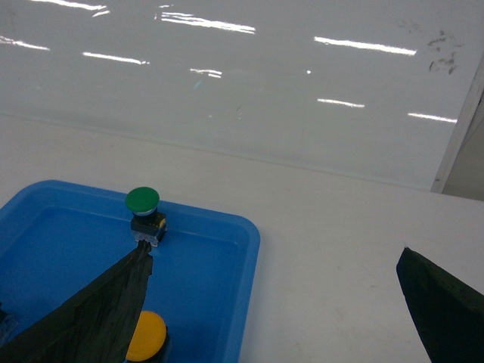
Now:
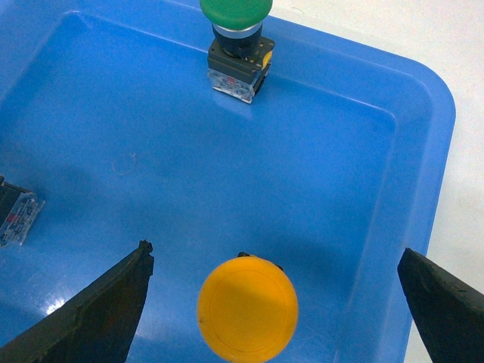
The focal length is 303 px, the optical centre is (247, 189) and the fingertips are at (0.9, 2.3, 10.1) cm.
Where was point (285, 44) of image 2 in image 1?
[174, 214]
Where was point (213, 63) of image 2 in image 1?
[133, 227]
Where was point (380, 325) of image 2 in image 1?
[223, 355]
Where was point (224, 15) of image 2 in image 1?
[136, 206]
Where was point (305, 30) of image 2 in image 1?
[183, 206]
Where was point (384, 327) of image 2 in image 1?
[226, 355]
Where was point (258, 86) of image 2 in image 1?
[160, 237]
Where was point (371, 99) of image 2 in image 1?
[223, 237]
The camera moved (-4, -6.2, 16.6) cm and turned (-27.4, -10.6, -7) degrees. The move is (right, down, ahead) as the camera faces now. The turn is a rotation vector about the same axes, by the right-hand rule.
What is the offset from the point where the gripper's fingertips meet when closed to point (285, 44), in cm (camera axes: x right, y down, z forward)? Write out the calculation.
In image 1: (174, 214)
Lens distortion: small
Without the rotation = (174, 214) rotated by (27.4, 10.6, 7) degrees = (235, 57)
Shift in x = 235 - 285 = -50 px
Pixels from centre = 235 - 247 = -12 px
Depth = (focal length * move right - pixels from centre * move ahead) / shift = (303 * (-4) - (-12) * 16.6) / (-50) = (-1212 - (-199.2)) / (-50) = -1012.8 / (-50) = 20.3 cm
Right of the camera = (x - centre x) * depth / focal length = (285 - 247) * 20.3 / 303 = 2.5 cm
Down from the camera = (y - centre y) * depth / focal length = (44 - 189) * 20.3 / 303 = -9.7 cm
Offset = (right, down, depth) - fingertips = (2.5, -9.7, 20.3) - (0.9, 2.3, 10.1) = (1.6, -12.0, 10.2) cm
Between the fingers? no
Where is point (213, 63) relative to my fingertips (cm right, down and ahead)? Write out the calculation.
In image 1: (133, 227)
Lens distortion: small, but the point shifts too little to triangulate reliably
Estimated depth: about 19.3 cm
Right of the camera = (x - centre x) * depth / focal length = (213 - 247) * 19.3 / 303 = -2.2 cm
Down from the camera = (y - centre y) * depth / focal length = (63 - 189) * 19.3 / 303 = -8.0 cm
Offset = (right, down, depth) - fingertips = (-2.2, -8.0, 19.3) - (0.9, 2.3, 10.1) = (-3.1, -10.3, 9.2) cm
Between the fingers? no
